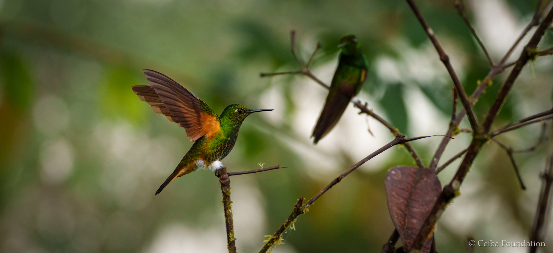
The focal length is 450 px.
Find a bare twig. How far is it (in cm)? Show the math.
Location: (356, 103)
Edges: (290, 40), (423, 164)
Apparent size = √((423 - 290)² + (164 - 40)²) = 182 px
Actual size ≈ 16.1 cm
Depth = focal length × actual size / apparent size = 450 × 16.1 / 182 = 39.8 cm
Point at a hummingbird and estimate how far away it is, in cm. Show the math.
Location: (194, 123)
Edges: (144, 73), (227, 154)
Apparent size = √((227 - 144)² + (154 - 73)²) = 116 px
Actual size ≈ 8.3 cm
Depth = focal length × actual size / apparent size = 450 × 8.3 / 116 = 32.2 cm
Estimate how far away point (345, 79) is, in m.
0.42
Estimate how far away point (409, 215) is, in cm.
30.8
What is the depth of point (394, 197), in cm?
31.0
